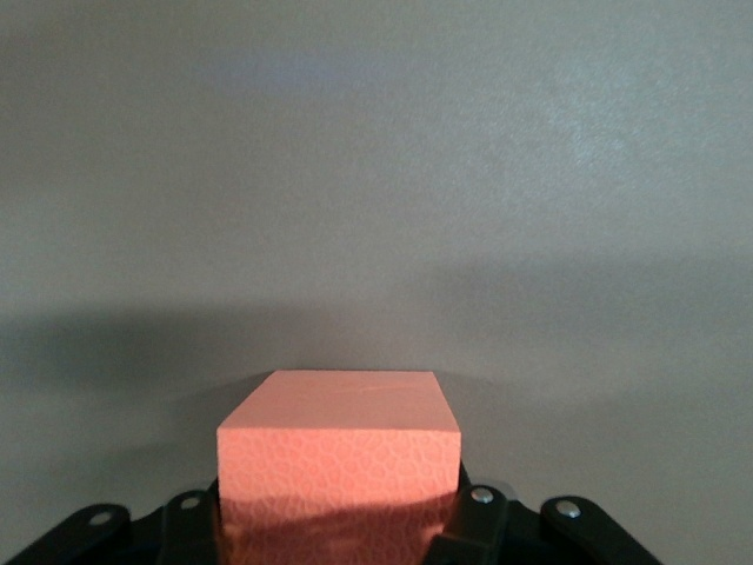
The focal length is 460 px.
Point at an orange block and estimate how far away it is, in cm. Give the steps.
Position in the image: (341, 459)
Endpoints: (219, 467), (458, 467)
Apparent span = 458 − 219 = 239 px
Physical span ≈ 5.7 cm
Depth = focal length × physical span ÷ apparent span = 460 × 5.7 ÷ 239 = 11.0 cm
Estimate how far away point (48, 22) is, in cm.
16.0
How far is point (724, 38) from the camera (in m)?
0.166
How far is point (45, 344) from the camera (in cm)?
17.1
